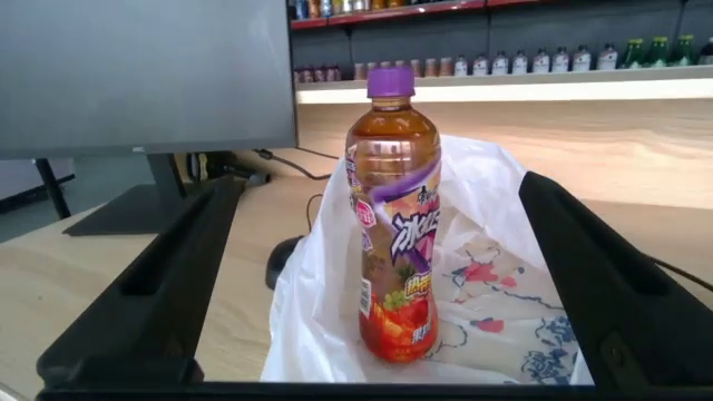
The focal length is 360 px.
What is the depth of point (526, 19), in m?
1.547
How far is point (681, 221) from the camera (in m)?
0.439
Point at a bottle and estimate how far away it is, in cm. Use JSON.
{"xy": [392, 152], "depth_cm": 21.3}
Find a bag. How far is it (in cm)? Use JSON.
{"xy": [506, 343], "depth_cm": 29.3}
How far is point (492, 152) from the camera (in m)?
0.351
